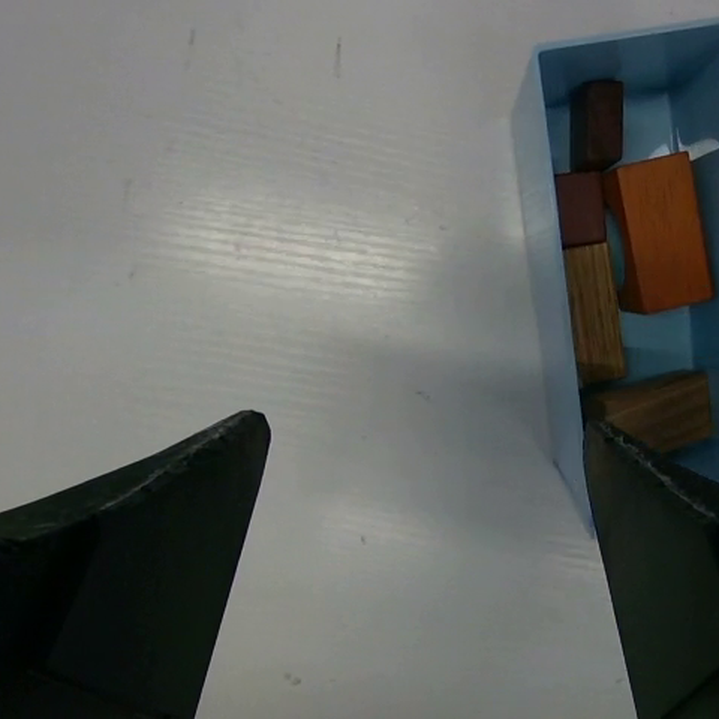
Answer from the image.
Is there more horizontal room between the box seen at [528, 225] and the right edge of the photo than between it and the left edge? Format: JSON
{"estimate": "no"}

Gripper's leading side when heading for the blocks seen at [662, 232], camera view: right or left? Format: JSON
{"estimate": "right"}

